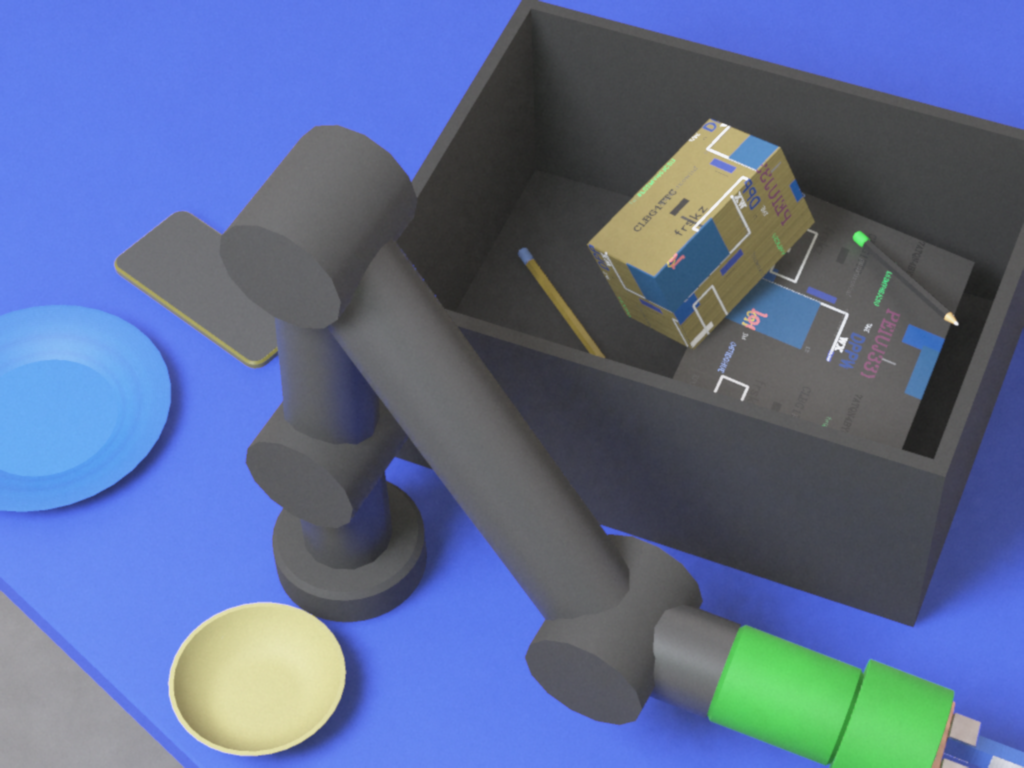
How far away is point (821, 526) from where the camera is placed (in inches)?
56.95

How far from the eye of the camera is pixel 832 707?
4.311 feet

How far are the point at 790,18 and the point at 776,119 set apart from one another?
27.4 cm

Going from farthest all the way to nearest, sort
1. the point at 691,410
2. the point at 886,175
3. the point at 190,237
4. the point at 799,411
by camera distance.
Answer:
the point at 190,237
the point at 886,175
the point at 799,411
the point at 691,410

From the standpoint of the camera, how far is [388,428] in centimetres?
140.6

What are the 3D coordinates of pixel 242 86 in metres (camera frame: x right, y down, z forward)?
(-0.217, -0.240, 1.823)

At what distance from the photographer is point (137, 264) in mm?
1697

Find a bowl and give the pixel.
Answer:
[256,679]

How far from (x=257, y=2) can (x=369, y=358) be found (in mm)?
701

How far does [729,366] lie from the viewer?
151.9 centimetres

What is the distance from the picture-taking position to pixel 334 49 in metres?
1.847

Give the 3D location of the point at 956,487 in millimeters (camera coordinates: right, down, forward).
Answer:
(291, 68, 1479)

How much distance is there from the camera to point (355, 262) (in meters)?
1.231

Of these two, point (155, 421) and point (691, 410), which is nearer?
point (691, 410)

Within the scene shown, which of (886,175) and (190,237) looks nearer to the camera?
(886,175)

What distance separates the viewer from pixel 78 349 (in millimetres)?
1648

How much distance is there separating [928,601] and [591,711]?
0.274 meters

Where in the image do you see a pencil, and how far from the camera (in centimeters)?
(904, 277), 155.8 centimeters

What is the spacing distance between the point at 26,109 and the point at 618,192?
0.483 m
